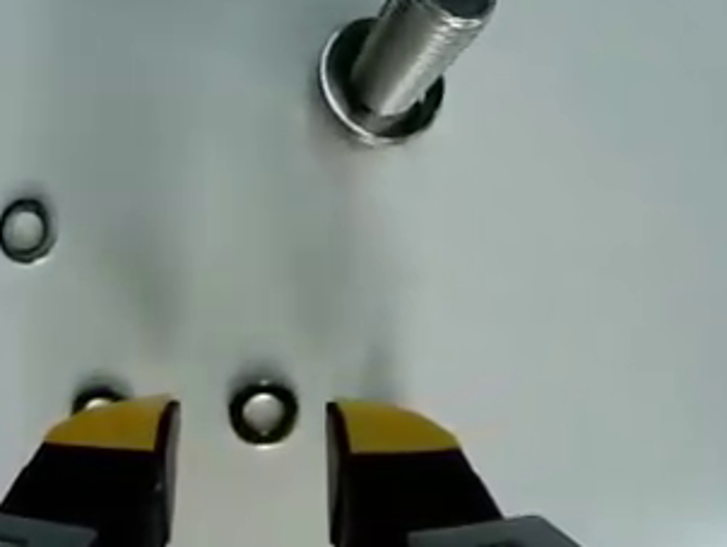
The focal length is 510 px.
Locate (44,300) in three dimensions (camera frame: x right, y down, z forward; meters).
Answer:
(-0.086, 0.010, 0.121)

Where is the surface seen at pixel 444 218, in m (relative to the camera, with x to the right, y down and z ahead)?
(0.024, -0.016, 0.150)

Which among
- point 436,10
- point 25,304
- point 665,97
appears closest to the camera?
point 436,10

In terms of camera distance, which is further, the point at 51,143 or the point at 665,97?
the point at 665,97

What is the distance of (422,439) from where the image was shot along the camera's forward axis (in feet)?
0.316

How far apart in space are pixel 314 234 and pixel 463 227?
0.045 meters

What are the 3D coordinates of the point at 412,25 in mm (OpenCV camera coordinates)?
(11, -46, 89)

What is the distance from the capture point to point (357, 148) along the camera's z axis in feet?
0.474

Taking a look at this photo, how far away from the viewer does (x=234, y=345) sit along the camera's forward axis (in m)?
0.135

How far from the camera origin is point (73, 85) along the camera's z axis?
0.406 ft

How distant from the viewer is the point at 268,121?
138 millimetres

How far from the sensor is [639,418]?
0.170 m

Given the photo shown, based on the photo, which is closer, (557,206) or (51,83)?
(51,83)

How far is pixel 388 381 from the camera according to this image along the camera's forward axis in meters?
0.145

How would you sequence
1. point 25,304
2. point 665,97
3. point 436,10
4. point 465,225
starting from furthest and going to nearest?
point 665,97
point 465,225
point 25,304
point 436,10

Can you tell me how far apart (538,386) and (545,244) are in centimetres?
4.5

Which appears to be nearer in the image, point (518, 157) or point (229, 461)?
point (229, 461)

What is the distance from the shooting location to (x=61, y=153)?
0.404 ft

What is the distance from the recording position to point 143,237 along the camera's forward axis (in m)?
0.129

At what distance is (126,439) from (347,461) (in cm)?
3.9

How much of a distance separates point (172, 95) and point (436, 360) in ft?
0.356

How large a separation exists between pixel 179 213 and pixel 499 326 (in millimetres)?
100
